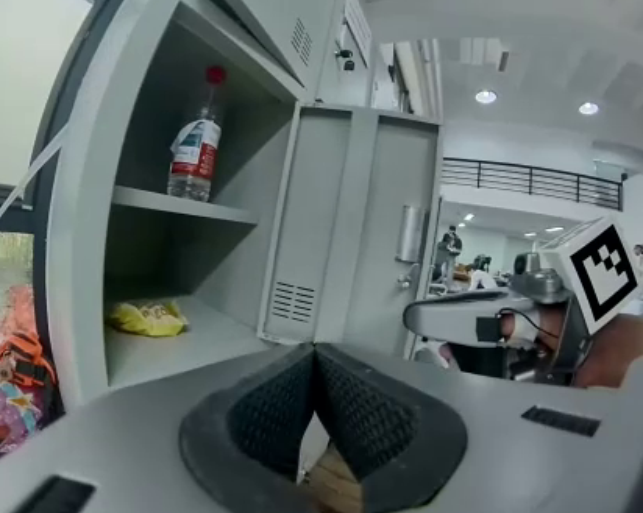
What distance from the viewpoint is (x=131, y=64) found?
13.7cm

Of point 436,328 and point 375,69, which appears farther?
point 375,69

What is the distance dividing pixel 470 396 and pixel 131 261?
698mm

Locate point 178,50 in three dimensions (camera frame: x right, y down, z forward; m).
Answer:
(-0.220, -0.315, 0.248)

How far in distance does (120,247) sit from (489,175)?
235.65 inches

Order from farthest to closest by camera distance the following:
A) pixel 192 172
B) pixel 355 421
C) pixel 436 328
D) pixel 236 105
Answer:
pixel 236 105
pixel 192 172
pixel 436 328
pixel 355 421

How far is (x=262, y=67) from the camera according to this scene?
10.85 inches

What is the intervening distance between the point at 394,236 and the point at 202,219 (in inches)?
16.28

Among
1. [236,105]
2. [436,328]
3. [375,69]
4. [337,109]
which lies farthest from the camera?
[375,69]

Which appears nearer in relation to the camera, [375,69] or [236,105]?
[236,105]

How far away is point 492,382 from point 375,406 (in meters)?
0.04

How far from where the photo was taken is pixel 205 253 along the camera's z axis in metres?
0.49

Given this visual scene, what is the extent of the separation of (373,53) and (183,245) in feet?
2.71

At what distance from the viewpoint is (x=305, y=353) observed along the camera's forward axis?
0.333ft

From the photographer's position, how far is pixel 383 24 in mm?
1040

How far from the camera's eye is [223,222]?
1.528 ft

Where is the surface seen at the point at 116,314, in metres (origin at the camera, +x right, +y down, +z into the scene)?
(-0.291, 0.090, 0.270)

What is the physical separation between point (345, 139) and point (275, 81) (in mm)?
149

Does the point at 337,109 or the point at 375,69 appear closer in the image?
the point at 337,109

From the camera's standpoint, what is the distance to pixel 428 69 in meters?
3.35

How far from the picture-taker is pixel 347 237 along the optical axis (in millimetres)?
369

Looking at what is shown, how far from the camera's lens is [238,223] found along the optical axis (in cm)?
44.8

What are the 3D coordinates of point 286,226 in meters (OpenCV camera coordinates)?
(-0.060, -0.050, 0.396)
